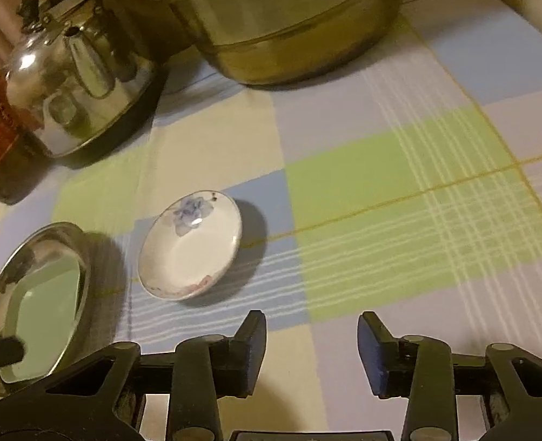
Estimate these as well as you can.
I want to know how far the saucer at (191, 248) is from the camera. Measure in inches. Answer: ~14 in
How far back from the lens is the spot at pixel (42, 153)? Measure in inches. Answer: ~24 in
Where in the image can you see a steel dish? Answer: (59, 245)
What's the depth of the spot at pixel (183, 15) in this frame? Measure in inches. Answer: ~15 in
